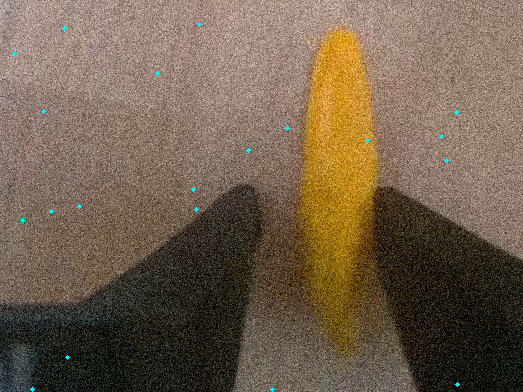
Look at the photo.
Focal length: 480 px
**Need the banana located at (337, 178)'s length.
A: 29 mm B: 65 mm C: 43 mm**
B

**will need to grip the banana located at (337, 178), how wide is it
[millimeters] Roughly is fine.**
15 mm

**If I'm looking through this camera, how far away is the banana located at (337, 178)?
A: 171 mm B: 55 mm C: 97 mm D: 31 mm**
C

